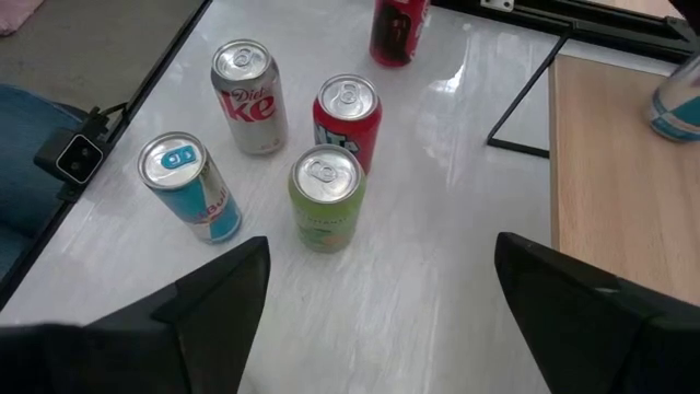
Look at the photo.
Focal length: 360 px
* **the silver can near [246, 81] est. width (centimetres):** 6
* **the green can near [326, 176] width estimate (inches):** 2
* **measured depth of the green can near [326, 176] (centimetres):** 29
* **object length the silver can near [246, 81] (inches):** 5
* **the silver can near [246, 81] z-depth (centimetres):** 32
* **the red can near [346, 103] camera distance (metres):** 0.32
